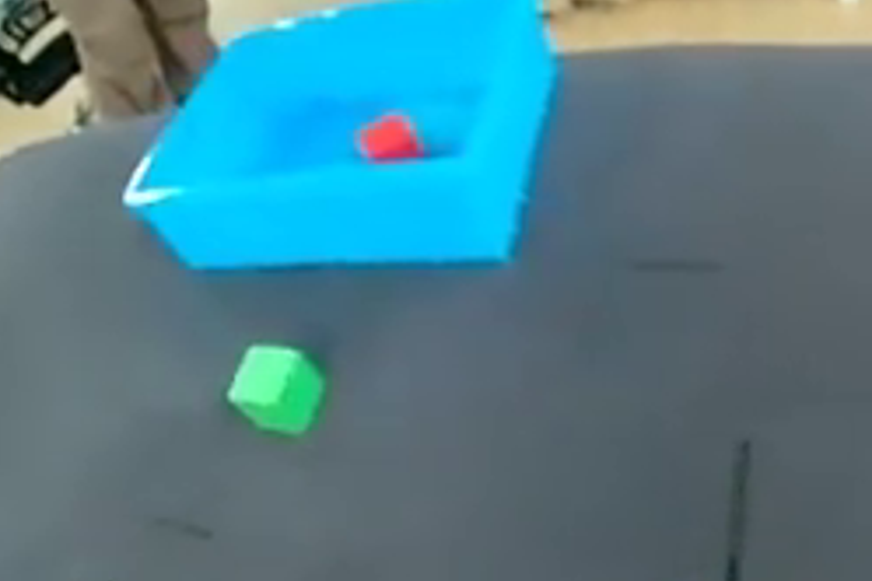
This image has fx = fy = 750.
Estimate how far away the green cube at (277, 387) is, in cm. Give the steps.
Actual size ≈ 4.3 cm
Endpoints: (238, 368), (316, 407)
Apparent size = sqrt((316 - 238)^2 + (407 - 368)^2) = 87 px
Depth = focal length * actual size / apparent size = 750 * 4.3 / 87 = 37.1 cm
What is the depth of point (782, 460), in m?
0.26
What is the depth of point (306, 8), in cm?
221.3
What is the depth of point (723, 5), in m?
1.54
